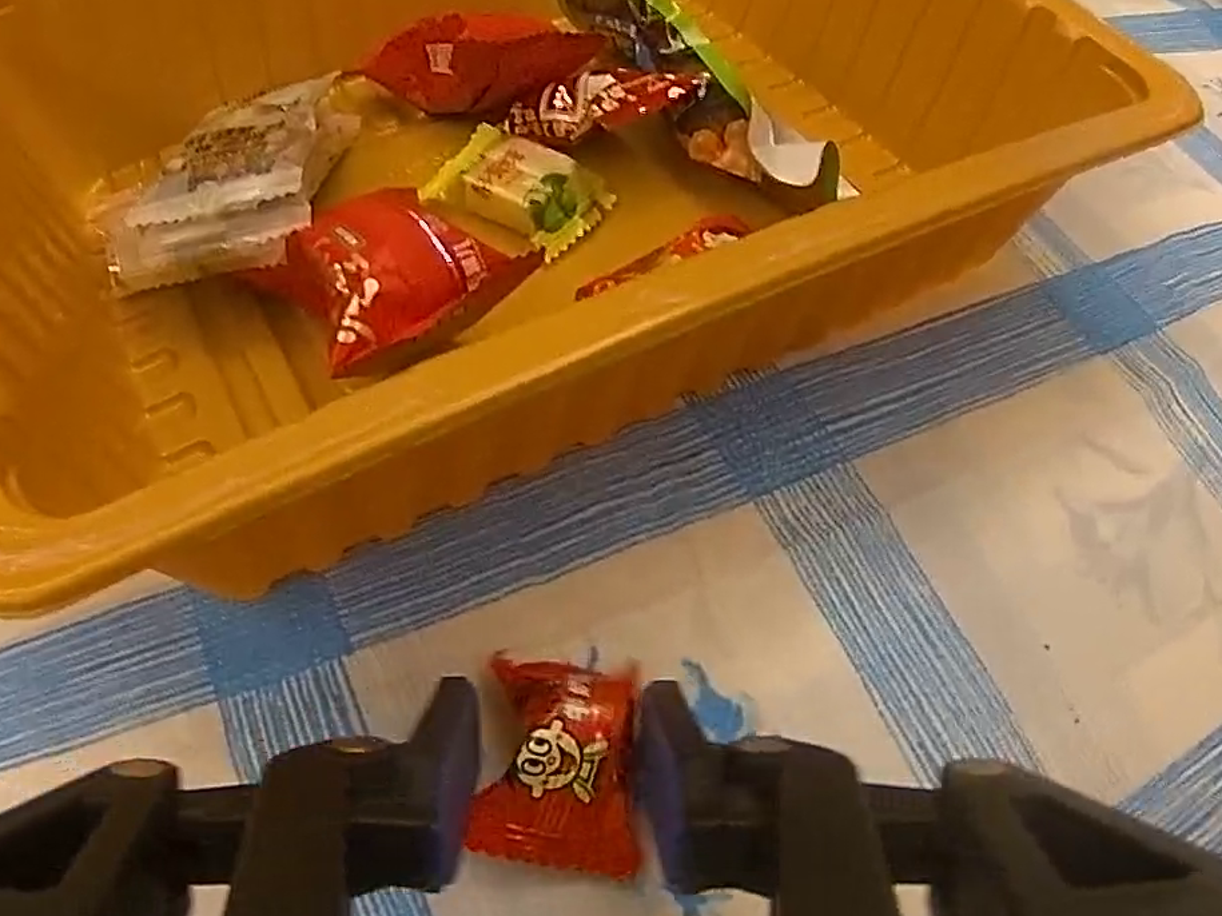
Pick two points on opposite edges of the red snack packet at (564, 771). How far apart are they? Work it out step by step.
True size ≈ 3.4 cm
Edges: (550, 865), (580, 668)
Size in pixels = √((580 - 550)² + (865 - 668)²) = 199 px
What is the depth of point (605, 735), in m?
0.16
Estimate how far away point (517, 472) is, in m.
0.20
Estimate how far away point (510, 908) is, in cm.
15.7
